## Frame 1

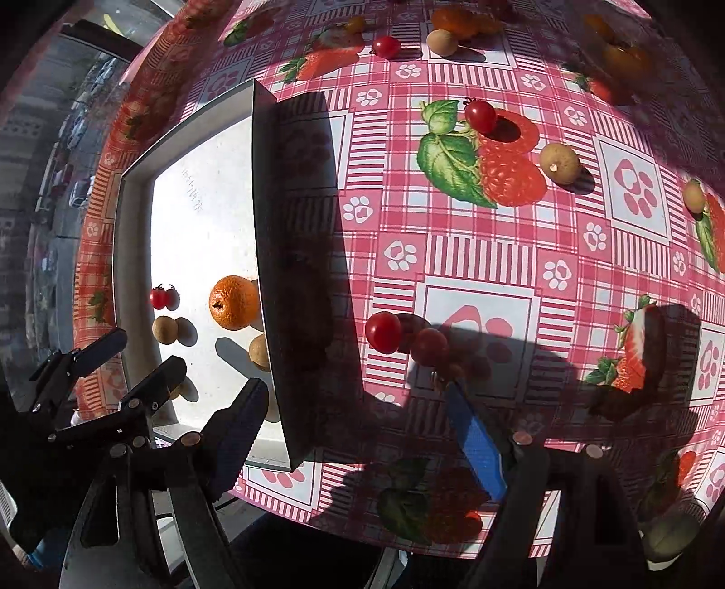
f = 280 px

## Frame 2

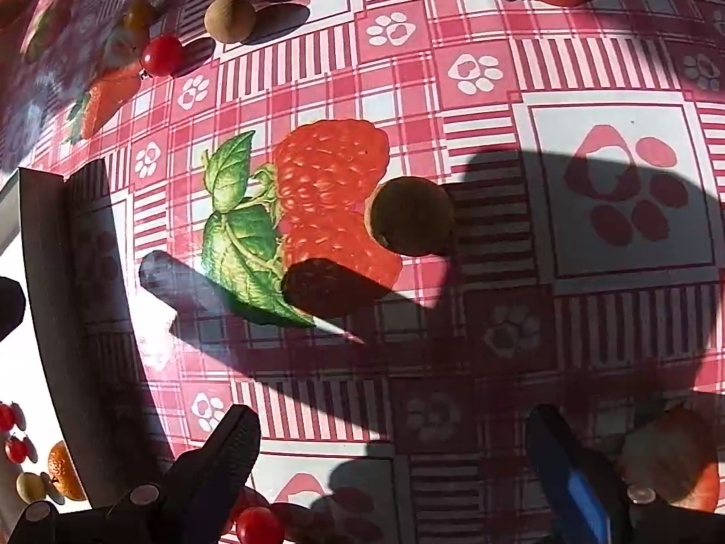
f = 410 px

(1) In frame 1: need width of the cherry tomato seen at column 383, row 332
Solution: 2.0 cm
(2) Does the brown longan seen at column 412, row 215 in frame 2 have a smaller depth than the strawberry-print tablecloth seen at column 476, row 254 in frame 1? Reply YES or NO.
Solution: YES
